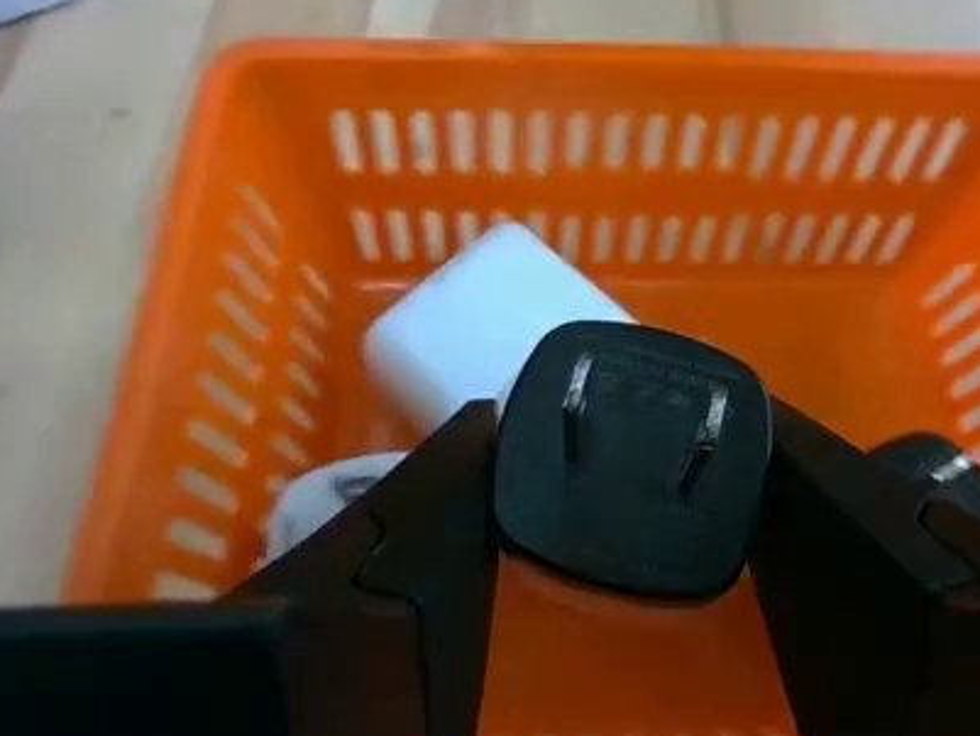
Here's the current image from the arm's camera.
Operator: To get to the black plug adapter @ column 631, row 456, what vertical direction in the photo does the white adapter @ column 477, row 326 need to move in?
(A) up (B) down
Robot: (B) down
Operator: Moving the orange basket @ column 270, row 143 toward the black plug adapter @ column 631, row 456: is that a move to the left or to the right in this view?
(A) right (B) left
Robot: (A) right
Operator: If the robot picked up the black plug adapter @ column 631, row 456 and carried it over to the orange basket @ column 270, row 143, would it move up or down in the image?
(A) down (B) up
Robot: (B) up
Operator: If the gripper fingers can only open to 4.5 cm, is the black plug adapter @ column 631, row 456 too wide to fit between them?
(A) Yes (B) No
Robot: (B) No
